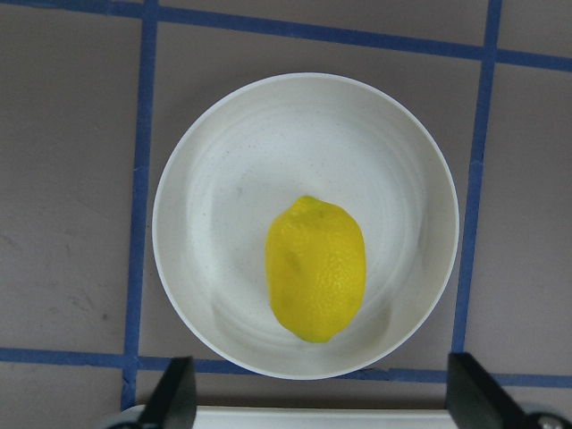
Query: Checking: how far is the spot at pixel 129,170 from the spot at pixel 466,269? Answer in centimetres. Reply in plain English.
Result: Just about 25.0cm.
Query: Checking: how far is the spot at pixel 418,98 from the spot at pixel 455,358? Answer in centimetres. Reply in plain English.
Result: Just about 20.4cm.
Query: Checking: how far is the spot at pixel 6,306 from the spot at pixel 259,401? Answer in centimetres. Reply in plain English.
Result: Just about 18.9cm.
Query: what is distance of the spot at pixel 418,98 to the camera
Answer in centimetres. Reply in plain English.
Result: Estimated at 29.1cm.
